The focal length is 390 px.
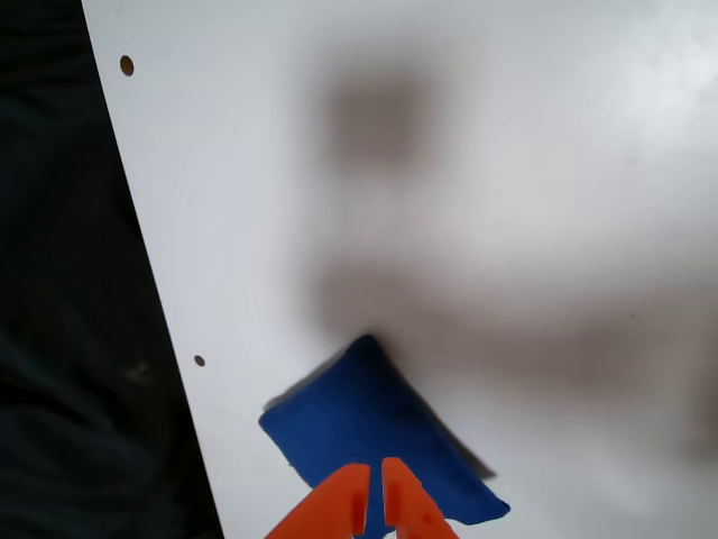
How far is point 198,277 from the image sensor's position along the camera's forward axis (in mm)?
216

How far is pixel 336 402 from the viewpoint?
0.652 ft

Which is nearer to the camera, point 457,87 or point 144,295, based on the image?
point 457,87

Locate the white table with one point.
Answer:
(505, 168)

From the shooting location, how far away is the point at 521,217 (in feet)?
0.47

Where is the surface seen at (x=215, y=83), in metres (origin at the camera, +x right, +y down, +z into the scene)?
(-0.060, -0.081, 0.166)

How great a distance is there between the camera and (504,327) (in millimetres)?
161

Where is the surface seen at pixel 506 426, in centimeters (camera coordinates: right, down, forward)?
(6.8, 6.9, 17.8)

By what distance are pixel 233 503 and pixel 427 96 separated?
0.31 meters

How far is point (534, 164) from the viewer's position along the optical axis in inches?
5.27

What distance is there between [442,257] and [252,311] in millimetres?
108

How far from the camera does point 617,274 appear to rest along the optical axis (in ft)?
0.45

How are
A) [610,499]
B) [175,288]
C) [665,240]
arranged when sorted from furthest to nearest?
[175,288] > [610,499] > [665,240]

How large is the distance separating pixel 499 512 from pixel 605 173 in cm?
16.1

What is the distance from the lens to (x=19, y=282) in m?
0.31

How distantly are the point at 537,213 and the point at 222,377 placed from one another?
20.0 centimetres

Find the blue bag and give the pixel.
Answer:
[370,432]

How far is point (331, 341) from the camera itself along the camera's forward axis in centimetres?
19.7

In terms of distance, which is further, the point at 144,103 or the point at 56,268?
the point at 56,268
